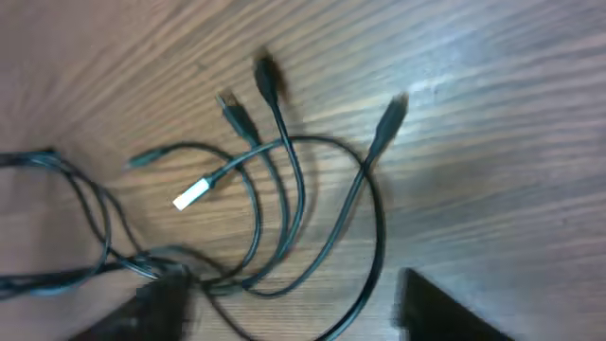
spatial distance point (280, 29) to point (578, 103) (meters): 0.18
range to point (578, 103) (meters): 0.16
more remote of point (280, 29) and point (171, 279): point (280, 29)
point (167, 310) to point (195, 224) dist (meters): 0.20
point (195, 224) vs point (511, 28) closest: point (511, 28)
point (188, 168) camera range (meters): 0.26
